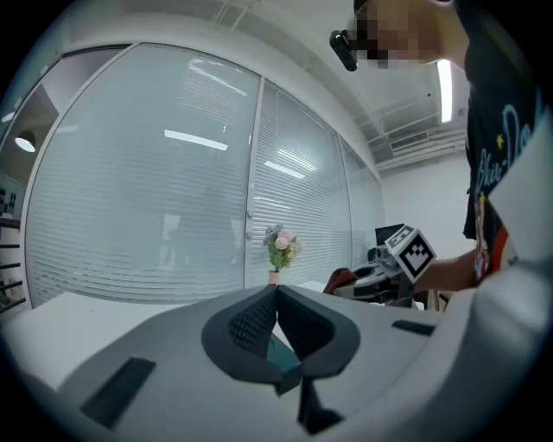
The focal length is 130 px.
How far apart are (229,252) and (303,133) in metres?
1.040

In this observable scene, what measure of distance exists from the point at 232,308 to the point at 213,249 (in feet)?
1.583

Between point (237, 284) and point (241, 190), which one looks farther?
point (241, 190)

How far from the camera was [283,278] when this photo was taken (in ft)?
2.207

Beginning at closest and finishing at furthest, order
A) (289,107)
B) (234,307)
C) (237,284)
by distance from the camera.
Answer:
(234,307)
(237,284)
(289,107)

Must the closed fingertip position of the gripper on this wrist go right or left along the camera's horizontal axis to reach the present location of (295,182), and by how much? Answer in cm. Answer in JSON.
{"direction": "right", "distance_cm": 11.5}

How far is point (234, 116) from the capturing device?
0.594 m

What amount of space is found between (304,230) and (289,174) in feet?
1.180

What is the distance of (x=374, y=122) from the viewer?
1.904 metres

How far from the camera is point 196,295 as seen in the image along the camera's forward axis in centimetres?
42.3

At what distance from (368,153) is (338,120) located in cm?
119.9

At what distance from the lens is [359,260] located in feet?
4.203

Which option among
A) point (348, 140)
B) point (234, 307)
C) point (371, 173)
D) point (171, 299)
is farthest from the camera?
point (371, 173)

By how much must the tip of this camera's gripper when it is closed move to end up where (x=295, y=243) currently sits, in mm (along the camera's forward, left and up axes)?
(371, -61, -32)

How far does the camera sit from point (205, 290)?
44.6 cm

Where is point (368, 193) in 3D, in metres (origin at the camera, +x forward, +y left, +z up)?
(1.702, -1.381, 0.401)

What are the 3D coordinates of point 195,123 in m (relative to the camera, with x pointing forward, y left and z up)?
(0.472, 0.383, 0.463)

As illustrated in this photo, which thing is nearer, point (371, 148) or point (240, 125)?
point (240, 125)

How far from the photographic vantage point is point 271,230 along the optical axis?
52.8 cm

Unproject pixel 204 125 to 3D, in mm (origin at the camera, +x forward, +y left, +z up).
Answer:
(497, 347, 457)

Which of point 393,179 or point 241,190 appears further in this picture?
point 393,179

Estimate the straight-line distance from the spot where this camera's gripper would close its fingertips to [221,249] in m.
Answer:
0.468

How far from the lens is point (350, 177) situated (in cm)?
134.7

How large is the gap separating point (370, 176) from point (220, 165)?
2.395 metres

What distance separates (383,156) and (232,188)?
3339 millimetres

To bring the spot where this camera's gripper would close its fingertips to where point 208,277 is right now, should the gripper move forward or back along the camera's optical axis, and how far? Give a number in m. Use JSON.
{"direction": "forward", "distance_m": 0.354}

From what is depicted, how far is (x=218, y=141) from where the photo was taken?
21.06 inches
